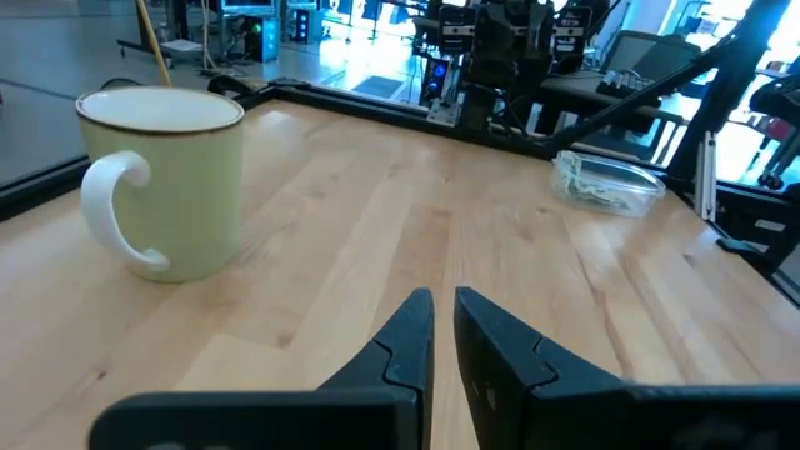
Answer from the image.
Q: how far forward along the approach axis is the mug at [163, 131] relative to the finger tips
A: 0.144 meters.
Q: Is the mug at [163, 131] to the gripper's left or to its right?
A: Left.
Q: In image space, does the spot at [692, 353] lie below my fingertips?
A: Yes.
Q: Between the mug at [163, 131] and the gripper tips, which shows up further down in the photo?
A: The gripper tips.
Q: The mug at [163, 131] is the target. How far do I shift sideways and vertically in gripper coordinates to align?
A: Left by 0.151 meters, up by 0.029 meters.
